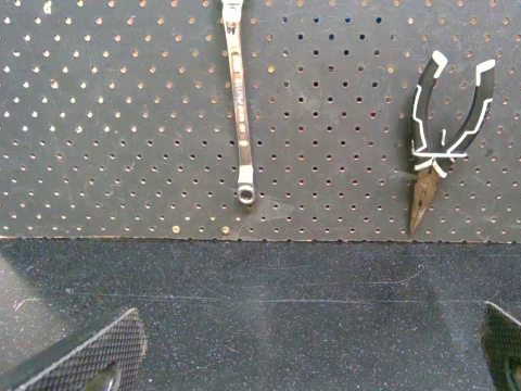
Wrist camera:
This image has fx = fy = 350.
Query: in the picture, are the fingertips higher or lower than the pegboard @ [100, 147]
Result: lower
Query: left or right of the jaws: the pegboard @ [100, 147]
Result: left
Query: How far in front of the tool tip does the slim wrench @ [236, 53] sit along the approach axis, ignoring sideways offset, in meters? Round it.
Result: 0.23 meters
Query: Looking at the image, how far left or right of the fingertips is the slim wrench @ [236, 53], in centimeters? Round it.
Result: left by 7 centimeters
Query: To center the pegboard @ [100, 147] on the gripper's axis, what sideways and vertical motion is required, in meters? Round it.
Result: left by 0.21 meters, then down by 0.03 meters
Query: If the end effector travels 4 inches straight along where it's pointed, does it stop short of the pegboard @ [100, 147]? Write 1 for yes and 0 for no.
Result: 1
